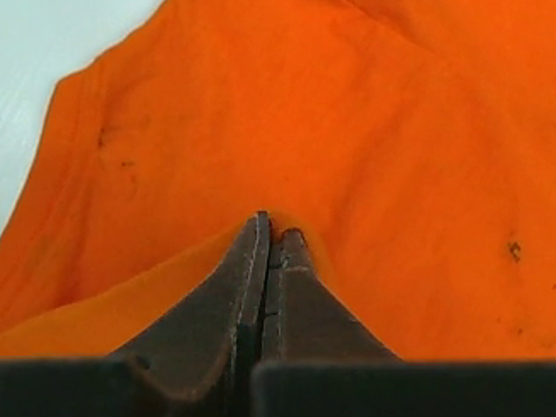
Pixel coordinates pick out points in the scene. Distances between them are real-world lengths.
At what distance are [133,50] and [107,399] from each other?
279 mm

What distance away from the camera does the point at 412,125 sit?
1.009 feet

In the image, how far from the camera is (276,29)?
306 millimetres

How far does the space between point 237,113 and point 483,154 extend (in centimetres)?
11.7

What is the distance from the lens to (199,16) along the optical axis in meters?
0.301

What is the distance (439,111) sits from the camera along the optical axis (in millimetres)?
309

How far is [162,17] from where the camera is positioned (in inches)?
11.83

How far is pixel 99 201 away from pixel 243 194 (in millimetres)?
63

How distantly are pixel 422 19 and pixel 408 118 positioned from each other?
47mm

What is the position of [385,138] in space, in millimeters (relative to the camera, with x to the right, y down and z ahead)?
(50, -33, 307)

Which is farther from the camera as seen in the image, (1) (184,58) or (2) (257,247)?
(1) (184,58)

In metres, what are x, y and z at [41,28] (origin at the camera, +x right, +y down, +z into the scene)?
(-0.107, -0.082, 0.300)

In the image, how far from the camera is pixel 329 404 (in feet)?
0.110

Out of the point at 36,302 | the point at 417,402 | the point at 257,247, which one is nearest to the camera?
the point at 417,402

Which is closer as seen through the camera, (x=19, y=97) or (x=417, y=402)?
(x=417, y=402)

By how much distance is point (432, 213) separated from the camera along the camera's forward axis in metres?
0.307

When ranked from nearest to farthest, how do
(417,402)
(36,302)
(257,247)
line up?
(417,402) < (257,247) < (36,302)

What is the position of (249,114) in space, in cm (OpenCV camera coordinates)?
(-1.3, -4.3, 30.2)

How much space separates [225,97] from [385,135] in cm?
7.6

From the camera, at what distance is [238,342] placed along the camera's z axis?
0.086 m

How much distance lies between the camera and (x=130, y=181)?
0.974ft

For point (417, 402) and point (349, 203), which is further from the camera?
point (349, 203)
